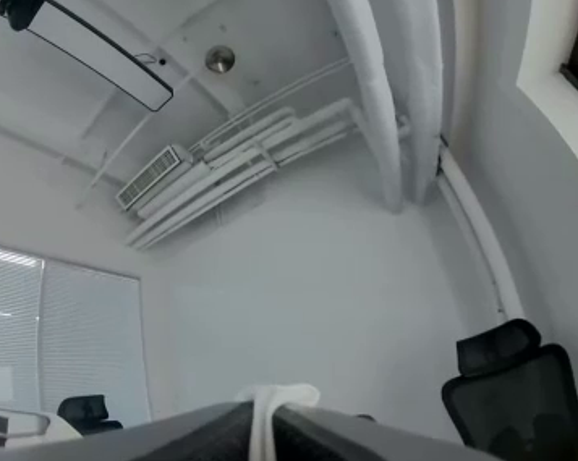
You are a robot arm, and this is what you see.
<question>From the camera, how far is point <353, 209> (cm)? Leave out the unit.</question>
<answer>209.8</answer>
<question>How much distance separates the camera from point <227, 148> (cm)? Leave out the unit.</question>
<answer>224.3</answer>
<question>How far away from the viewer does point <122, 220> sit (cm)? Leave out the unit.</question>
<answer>274.4</answer>
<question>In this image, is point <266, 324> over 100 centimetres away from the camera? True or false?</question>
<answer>true</answer>
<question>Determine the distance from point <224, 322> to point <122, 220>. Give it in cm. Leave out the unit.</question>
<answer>192.9</answer>
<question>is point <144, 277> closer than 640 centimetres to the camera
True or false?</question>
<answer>true</answer>
